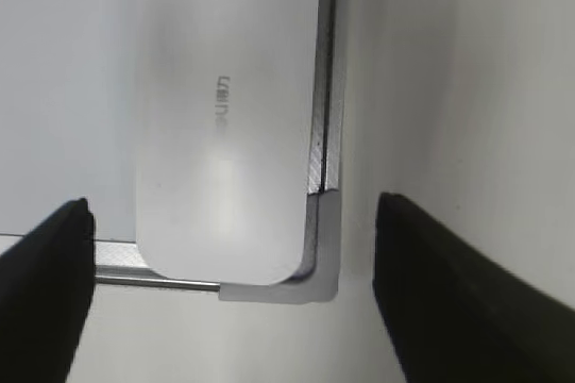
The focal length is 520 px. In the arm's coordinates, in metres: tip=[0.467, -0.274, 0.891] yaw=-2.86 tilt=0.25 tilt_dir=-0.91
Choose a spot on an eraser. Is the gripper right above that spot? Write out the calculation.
Eraser: at (225, 95)
Going straight down, the gripper lands at: (246, 153)
Gap right in the image ~ -0.007 m
Gap up in the image ~ 0.021 m
Image right, in the arm's axes = (cos(yaw), sin(yaw)) = (cos(-2.86), sin(-2.86)) = (-0.961, -0.278)
Image up, in the arm's axes = (-sin(yaw), cos(yaw)) = (0.278, -0.961)
Move = gap right * image right + gap up * image up = -0.007 * (-0.961, -0.278) + 0.021 * (0.278, -0.961) = (0.013, -0.018) m
New position = tip + move = (0.467, -0.274) + (0.013, -0.018) = (0.480, -0.292) m
Distance to move = sqrt(0.013**2 + (-0.018)**2) = 0.022 m
Lined up (within 0.02 m)? 0.022 >= 0.02, so no
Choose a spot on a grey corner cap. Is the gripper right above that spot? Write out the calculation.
Grey corner cap: at (315, 254)
Going straight down, the gripper lands at: (246, 153)
Gap right in the image ~ 0.028 m
Gap up in the image ~ -0.044 m
Image right, in the arm's axes = (cos(yaw), sin(yaw)) = (cos(-2.86), sin(-2.86)) = (-0.961, -0.278)
Image up, in the arm's axes = (-sin(yaw), cos(yaw)) = (0.278, -0.961)
Move = gap right * image right + gap up * image up = 0.028 * (-0.961, -0.278) + (-0.044) * (0.278, -0.961) = (-0.039, 0.034) m
New position = tip + move = (0.467, -0.274) + (-0.039, 0.034) = (0.428, -0.240) m
Distance to move = sqrt((-0.039)**2 + 0.034**2) = 0.052 m
Lined up (within 0.02 m)? 0.052 >= 0.02, so no
